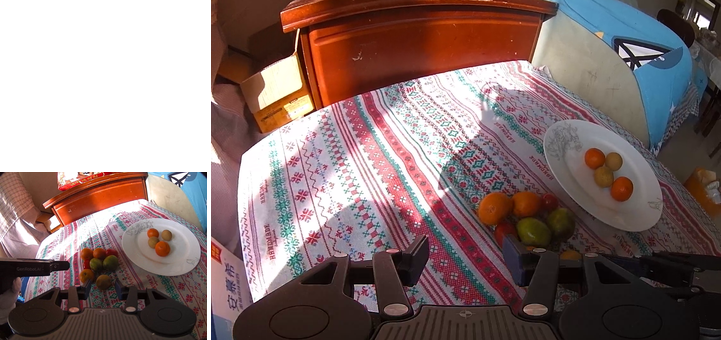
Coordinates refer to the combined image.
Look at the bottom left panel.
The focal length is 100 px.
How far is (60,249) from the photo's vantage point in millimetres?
314

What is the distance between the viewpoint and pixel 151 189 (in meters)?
0.32

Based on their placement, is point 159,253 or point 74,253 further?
point 74,253

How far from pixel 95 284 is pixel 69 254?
142 millimetres

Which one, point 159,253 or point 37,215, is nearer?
point 159,253

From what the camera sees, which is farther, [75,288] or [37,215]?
[37,215]

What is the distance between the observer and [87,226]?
35.7cm

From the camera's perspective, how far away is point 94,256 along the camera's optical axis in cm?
21.2

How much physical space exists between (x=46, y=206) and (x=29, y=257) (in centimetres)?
36.0

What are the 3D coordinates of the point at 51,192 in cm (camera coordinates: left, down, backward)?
(41.5, -54.3, -57.1)

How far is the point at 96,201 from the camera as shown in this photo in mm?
363

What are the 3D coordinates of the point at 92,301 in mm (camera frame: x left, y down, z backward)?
(17, 77, -161)

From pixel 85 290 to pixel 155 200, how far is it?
463 mm

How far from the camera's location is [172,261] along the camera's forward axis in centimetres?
15.2

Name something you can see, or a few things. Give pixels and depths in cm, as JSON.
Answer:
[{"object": "brownish fruit", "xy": [103, 281], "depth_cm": 15.4}]

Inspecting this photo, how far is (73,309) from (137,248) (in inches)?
7.24

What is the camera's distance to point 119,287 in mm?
98

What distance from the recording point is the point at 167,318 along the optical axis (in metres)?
0.04
